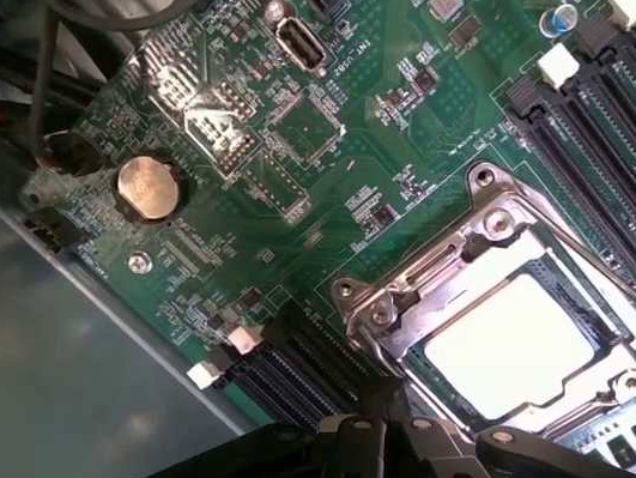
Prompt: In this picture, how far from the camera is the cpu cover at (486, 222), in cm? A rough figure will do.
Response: 13

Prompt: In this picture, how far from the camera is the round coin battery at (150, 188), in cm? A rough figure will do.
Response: 15

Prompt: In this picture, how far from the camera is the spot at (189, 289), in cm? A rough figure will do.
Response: 16

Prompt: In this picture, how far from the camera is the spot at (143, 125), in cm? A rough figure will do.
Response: 15

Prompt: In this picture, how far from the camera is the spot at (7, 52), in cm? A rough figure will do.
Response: 16

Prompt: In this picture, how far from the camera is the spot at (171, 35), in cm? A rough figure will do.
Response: 14

